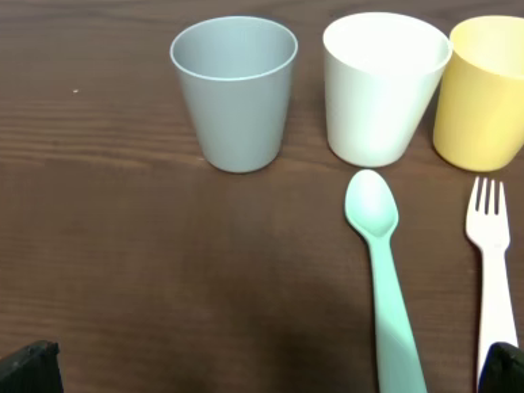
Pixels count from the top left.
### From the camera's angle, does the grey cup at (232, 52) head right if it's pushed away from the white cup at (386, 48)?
No

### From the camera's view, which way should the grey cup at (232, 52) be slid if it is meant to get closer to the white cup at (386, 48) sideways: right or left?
Right

